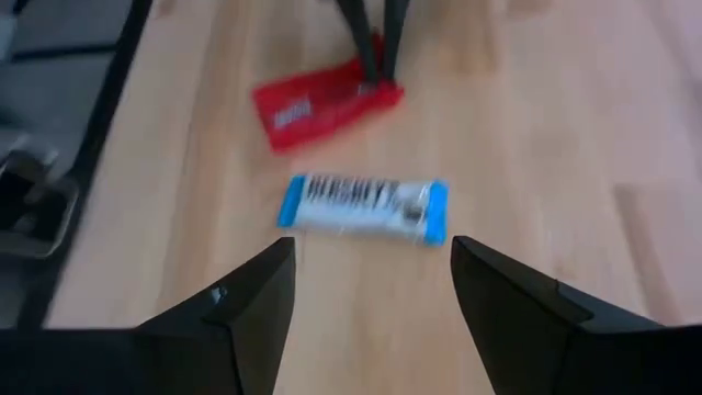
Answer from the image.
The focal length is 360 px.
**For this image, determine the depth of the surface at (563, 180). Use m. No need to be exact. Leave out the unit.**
0.19

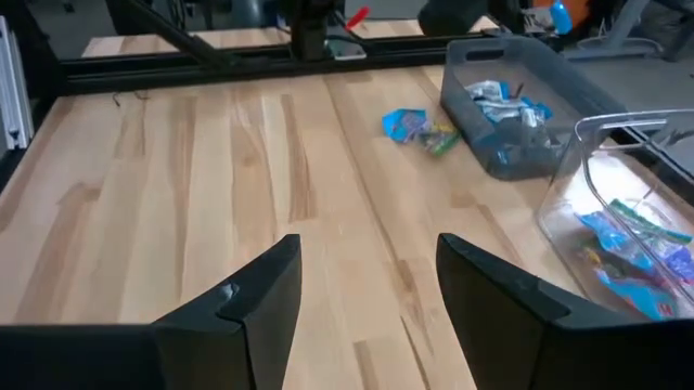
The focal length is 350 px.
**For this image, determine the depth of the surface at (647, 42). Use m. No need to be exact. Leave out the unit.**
2.61

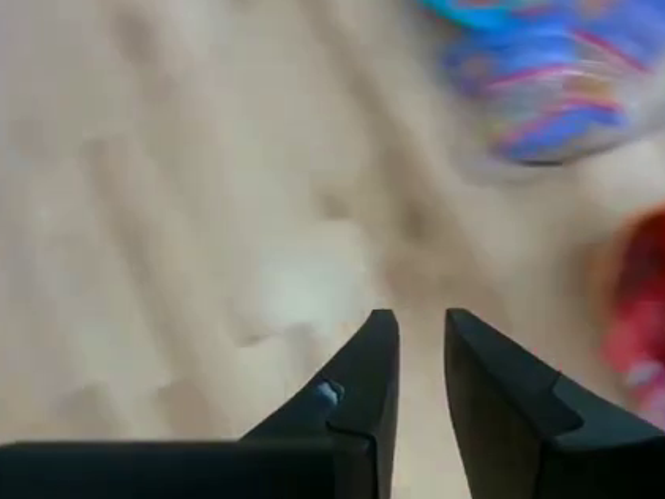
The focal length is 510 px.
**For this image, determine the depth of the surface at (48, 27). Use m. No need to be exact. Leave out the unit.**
0.34

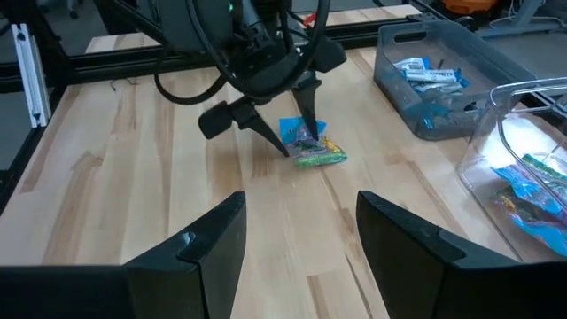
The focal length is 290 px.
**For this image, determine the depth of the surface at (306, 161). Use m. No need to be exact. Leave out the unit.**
0.36

